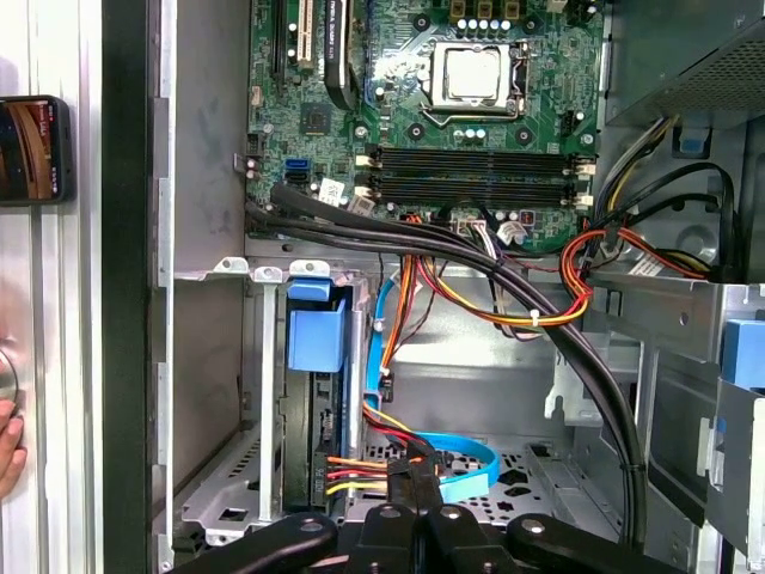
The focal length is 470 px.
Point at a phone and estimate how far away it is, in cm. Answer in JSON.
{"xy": [36, 134], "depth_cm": 34.8}
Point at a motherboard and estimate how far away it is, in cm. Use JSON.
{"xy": [447, 113], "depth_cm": 32.9}
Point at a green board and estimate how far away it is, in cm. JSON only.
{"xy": [391, 53], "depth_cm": 32.9}
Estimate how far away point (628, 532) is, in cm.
21.9
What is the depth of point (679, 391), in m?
0.288
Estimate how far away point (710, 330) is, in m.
0.196
